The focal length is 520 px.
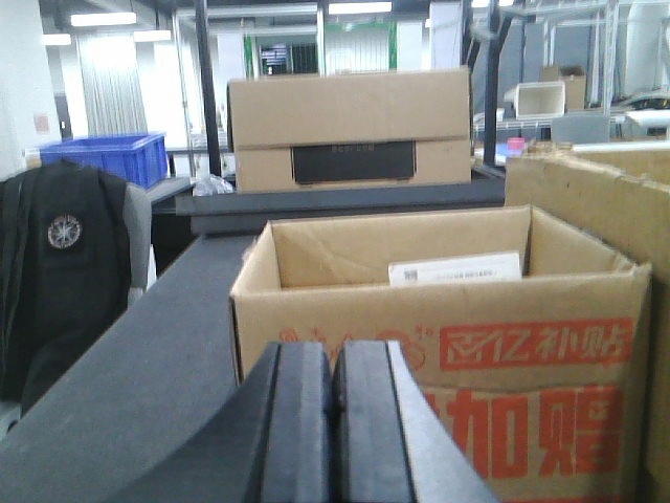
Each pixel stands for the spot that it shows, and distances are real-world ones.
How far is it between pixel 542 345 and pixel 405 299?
0.069 m

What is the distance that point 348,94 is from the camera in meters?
0.977

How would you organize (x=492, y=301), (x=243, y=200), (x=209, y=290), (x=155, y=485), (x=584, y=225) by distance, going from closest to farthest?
(x=155, y=485)
(x=492, y=301)
(x=584, y=225)
(x=209, y=290)
(x=243, y=200)

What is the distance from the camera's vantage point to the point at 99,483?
36.1cm

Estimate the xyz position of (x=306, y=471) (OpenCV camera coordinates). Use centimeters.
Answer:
(-0.2, 3.1, 6.6)

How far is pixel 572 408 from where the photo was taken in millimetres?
255

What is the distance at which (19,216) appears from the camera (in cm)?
108.6

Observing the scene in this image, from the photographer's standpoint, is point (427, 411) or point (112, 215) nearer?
point (427, 411)

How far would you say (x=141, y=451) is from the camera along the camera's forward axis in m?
0.392

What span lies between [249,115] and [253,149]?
0.065 meters

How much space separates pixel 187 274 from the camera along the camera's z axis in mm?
802

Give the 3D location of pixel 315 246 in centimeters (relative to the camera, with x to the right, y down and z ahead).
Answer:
(-0.6, 1.5, 41.1)

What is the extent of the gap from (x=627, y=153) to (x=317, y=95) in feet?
2.116

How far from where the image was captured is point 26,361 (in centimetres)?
109.2

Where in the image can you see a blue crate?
(103,157)

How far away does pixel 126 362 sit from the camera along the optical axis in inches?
21.09

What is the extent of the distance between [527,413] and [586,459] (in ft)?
0.134

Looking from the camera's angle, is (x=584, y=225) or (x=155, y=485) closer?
(x=155, y=485)
